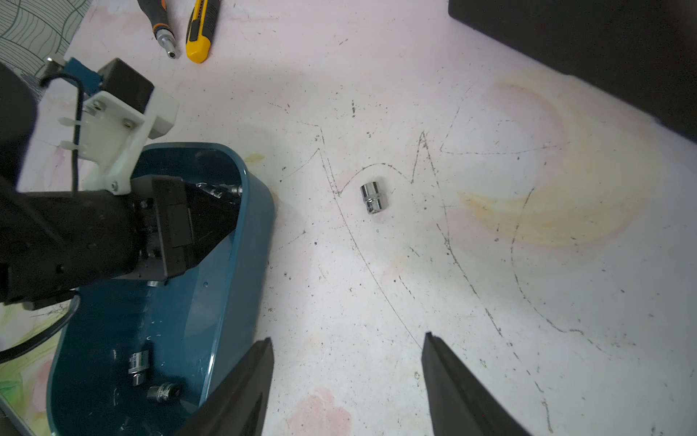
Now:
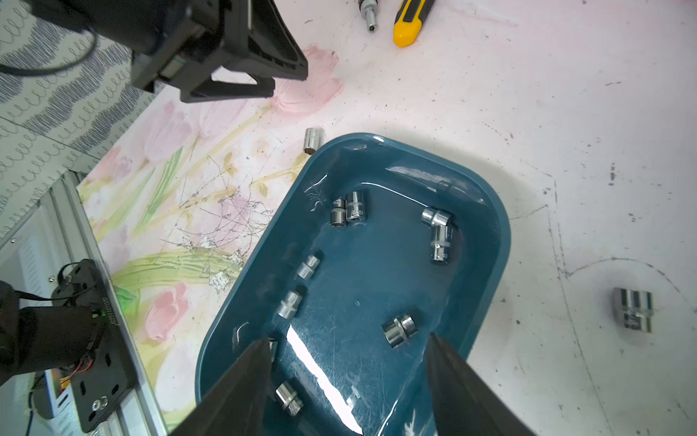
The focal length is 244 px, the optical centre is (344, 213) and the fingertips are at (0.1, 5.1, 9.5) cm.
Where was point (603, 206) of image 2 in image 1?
[351, 134]
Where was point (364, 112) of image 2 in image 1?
[183, 127]
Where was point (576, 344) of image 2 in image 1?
[352, 240]
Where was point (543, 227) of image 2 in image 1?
[319, 166]
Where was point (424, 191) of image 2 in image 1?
[221, 176]
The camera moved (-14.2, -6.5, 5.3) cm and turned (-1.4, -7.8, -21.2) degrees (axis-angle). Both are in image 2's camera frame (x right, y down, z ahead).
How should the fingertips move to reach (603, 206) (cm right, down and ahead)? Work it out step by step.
Match in image 1: (351, 134)
Lens distortion: small
Without the rotation = (351, 134) rotated by (1.4, 7.8, 21.2) degrees = (414, 140)
Parallax in x = 414 - 603 = -189 px
Pixels from centre = 414 - 344 = 70 px
Depth = (focal length · move right - pixels from centre · move ahead) / parallax = (244 · (-14.2) - 70 · 5.3) / (-189) = (-3464.8 - 371) / (-189) = -3835.8 / (-189) = 20.3 cm
Right of the camera = (x - centre x) · depth / focal length = (603 - 344) · 20.3 / 244 = 21.5 cm
Down from the camera = (y - centre y) · depth / focal length = (206 - 213) · 20.3 / 244 = -0.6 cm
Offset = (right, down, depth) - fingertips = (21.5, -0.6, 20.3) - (0.1, 5.1, 9.5) = (21.4, -5.7, 10.8) cm
If I closed now, would that point be between the fingertips? no
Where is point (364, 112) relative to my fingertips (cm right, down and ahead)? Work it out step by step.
Match in image 1: (183, 127)
Lens distortion: small
Without the rotation = (183, 127) rotated by (1.4, 7.8, 21.2) degrees = (264, 82)
Parallax in x = 264 - 364 = -100 px
Pixels from centre = 264 - 344 = -80 px
Depth = (focal length · move right - pixels from centre · move ahead) / parallax = (244 · (-14.2) - (-80) · 5.3) / (-100) = (-3464.8 - (-424)) / (-100) = -3040.8 / (-100) = 30.4 cm
Right of the camera ≈ 2.4 cm
Down from the camera ≈ -11.8 cm
Offset = (right, down, depth) - fingertips = (2.4, -11.8, 30.4) - (0.1, 5.1, 9.5) = (2.3, -16.9, 20.9) cm
If I closed now, would that point be between the fingertips? no
